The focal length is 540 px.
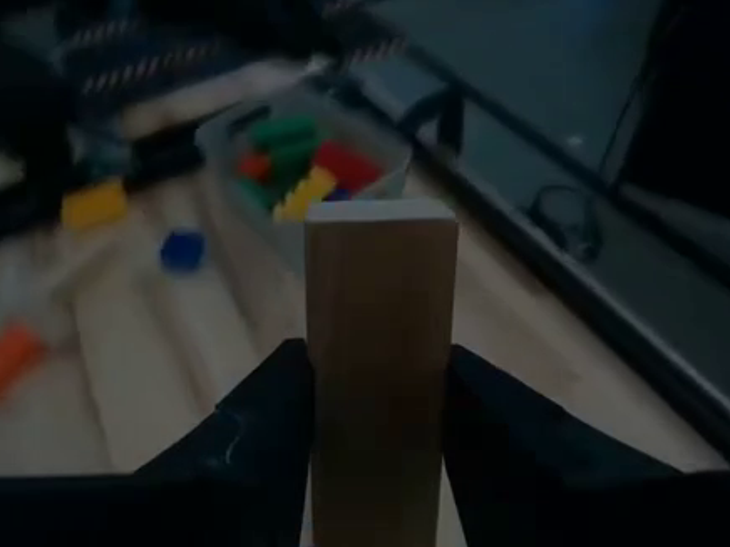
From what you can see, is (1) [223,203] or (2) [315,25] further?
(1) [223,203]

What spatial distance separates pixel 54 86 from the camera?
0.489 m

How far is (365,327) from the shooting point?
0.093m

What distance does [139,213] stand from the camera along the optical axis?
22.99 inches

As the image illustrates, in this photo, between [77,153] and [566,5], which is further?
[566,5]

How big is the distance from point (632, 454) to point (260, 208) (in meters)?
0.465

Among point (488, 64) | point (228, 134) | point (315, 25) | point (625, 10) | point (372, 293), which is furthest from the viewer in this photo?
point (625, 10)

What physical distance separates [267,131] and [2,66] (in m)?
0.244

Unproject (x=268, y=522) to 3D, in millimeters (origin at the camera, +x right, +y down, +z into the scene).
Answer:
(-11, 29, 62)

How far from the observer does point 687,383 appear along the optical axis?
415 millimetres

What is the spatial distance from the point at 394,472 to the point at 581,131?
2.219 m

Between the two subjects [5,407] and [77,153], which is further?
[77,153]

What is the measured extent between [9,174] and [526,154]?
5.743 ft

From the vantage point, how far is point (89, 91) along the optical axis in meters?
0.696

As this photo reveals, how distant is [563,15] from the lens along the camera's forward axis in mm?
2698

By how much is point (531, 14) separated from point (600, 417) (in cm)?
278.3

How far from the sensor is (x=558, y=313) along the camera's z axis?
479mm

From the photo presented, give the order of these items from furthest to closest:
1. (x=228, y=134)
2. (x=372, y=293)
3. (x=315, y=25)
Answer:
(x=228, y=134) → (x=315, y=25) → (x=372, y=293)

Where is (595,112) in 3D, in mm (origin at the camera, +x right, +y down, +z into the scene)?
(882, -619, 2157)

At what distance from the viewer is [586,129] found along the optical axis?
2096mm

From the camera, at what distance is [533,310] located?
1.582 feet

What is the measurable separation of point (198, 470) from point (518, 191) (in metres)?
1.929

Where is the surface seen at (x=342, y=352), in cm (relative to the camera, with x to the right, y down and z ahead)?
(-0.4, 1.4, 9.4)
